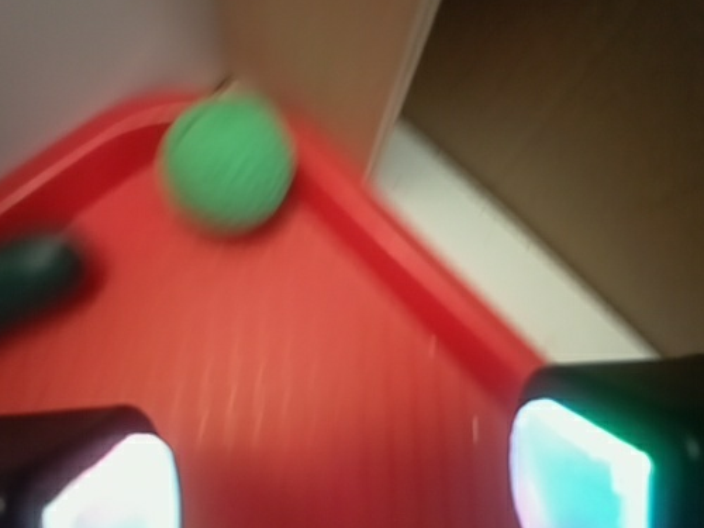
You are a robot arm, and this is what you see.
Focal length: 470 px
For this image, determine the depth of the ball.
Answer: Around 13.0 cm.
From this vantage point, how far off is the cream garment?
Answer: There isn't a cream garment in this view.
